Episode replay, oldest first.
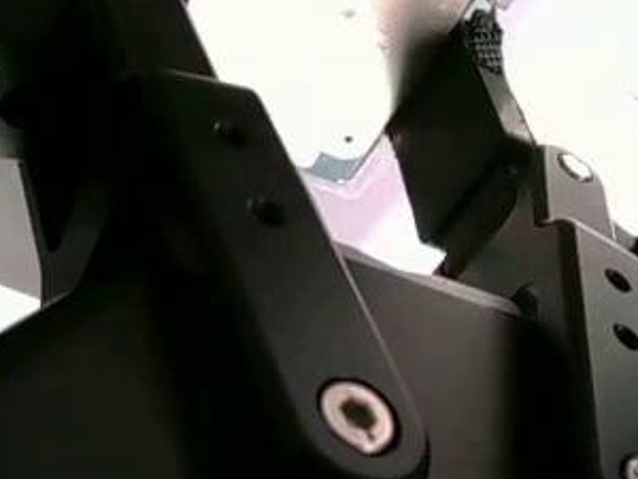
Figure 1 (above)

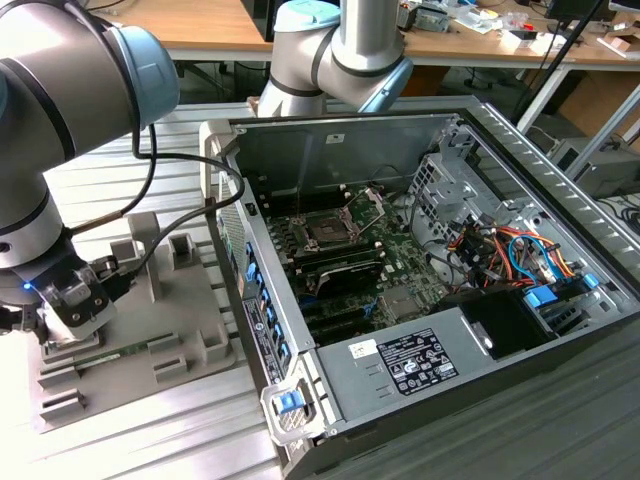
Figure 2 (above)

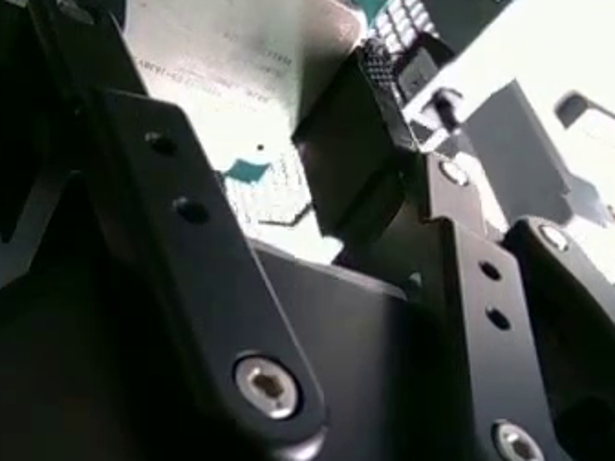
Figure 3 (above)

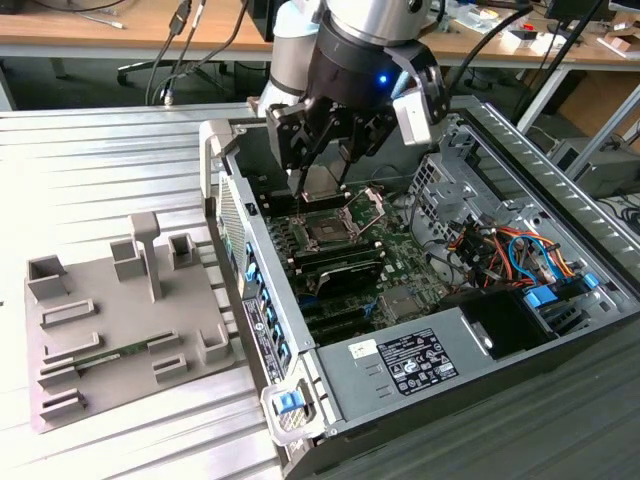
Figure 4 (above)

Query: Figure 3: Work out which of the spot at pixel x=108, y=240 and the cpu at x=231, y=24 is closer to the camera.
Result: spot at pixel x=108, y=240
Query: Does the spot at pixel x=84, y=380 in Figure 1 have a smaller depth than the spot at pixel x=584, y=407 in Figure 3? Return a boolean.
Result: true
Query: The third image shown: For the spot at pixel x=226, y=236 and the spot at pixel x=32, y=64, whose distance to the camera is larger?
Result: spot at pixel x=32, y=64
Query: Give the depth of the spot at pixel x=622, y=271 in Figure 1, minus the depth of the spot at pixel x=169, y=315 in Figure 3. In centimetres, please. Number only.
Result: 3.8
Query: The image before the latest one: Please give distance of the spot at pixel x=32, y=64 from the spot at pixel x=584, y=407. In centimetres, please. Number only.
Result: 9.9
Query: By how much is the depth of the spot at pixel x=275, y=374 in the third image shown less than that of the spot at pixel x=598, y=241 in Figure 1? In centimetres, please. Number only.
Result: 4.1
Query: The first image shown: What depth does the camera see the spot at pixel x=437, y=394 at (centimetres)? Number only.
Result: 8.6
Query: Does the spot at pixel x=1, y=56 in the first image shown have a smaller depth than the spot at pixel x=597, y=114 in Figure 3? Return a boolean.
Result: true
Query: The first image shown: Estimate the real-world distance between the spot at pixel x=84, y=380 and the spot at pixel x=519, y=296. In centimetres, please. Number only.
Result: 6.0
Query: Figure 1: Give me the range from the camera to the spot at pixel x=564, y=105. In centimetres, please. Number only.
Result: 17.6
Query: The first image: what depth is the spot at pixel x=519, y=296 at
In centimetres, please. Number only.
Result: 11.0
